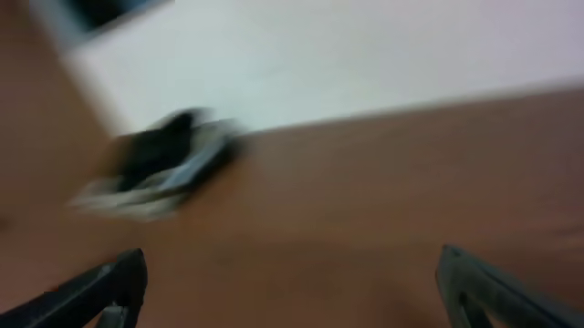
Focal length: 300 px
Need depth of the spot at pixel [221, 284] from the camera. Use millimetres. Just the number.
351
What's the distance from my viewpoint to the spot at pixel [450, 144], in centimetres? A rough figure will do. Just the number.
42
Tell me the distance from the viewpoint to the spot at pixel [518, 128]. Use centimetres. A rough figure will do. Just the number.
39
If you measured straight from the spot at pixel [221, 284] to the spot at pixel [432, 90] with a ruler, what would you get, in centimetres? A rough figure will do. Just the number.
47
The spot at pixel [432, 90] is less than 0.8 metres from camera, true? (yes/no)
Yes
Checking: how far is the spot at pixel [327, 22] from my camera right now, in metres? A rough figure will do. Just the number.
0.54
